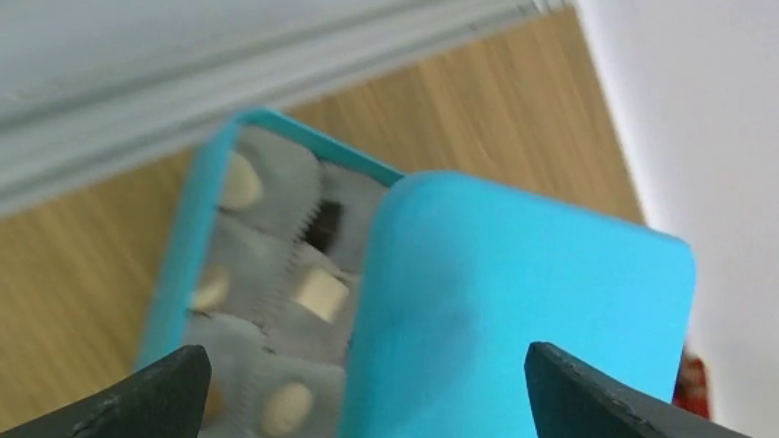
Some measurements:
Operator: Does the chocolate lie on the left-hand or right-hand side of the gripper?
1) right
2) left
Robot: 2
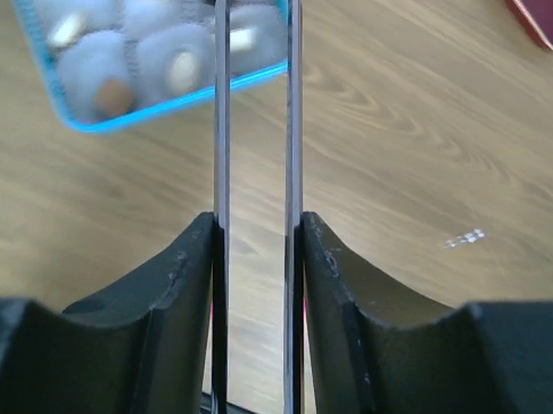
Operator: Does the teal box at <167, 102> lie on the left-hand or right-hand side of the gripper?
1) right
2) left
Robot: 2
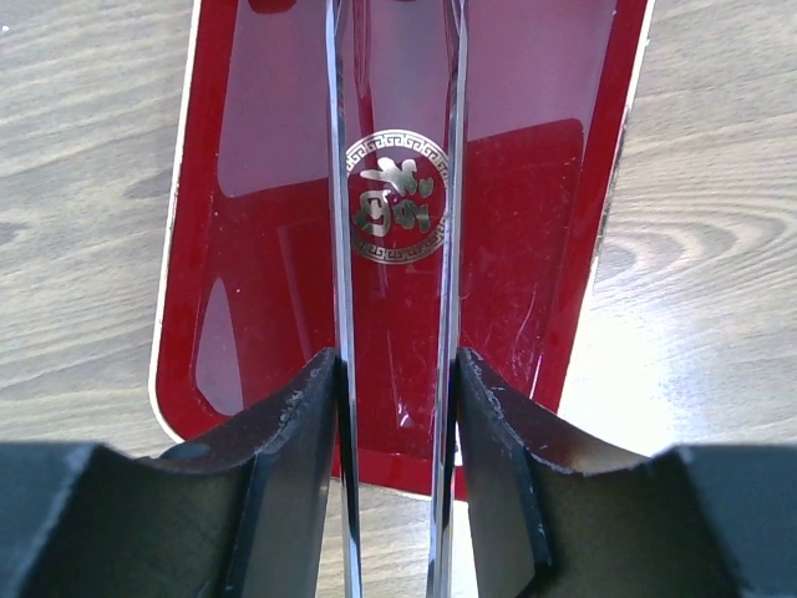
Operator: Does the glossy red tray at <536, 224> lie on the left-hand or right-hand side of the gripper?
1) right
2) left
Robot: 1
